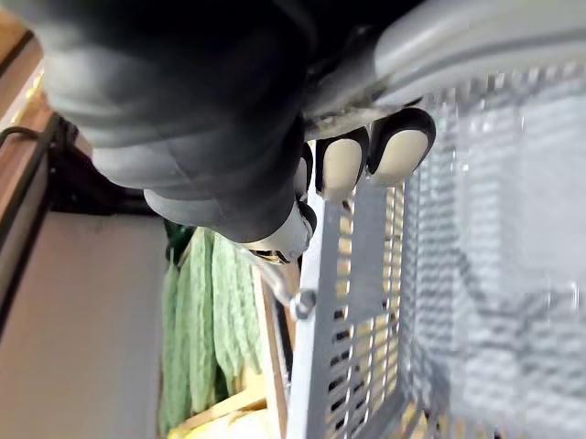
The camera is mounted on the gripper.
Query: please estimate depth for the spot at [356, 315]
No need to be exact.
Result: Roughly 207mm.
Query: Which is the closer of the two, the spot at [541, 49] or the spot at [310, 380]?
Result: The spot at [541, 49].
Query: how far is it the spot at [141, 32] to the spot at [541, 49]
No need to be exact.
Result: Roughly 65mm.
